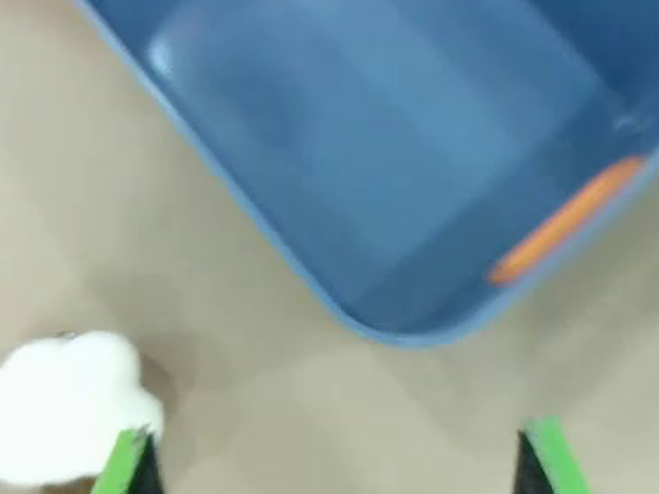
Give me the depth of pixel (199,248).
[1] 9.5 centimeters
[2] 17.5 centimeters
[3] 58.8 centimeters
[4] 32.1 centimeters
4
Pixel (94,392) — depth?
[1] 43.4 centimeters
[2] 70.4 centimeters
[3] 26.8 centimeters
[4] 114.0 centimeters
3
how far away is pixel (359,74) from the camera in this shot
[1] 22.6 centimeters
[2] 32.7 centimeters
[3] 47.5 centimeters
2
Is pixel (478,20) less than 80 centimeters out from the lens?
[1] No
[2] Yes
2
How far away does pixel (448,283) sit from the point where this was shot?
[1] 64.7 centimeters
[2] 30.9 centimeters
2
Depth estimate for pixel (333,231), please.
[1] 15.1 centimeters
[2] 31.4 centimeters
2
